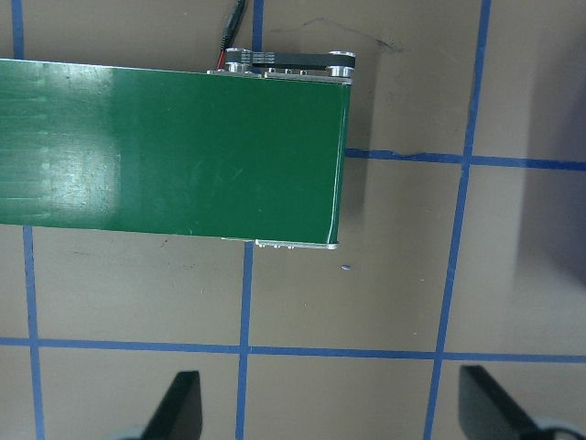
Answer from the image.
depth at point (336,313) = 504 mm
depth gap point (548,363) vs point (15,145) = 149 mm
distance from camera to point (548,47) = 455 mm
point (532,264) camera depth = 504 mm
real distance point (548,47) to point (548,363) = 378 mm
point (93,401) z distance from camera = 514 mm
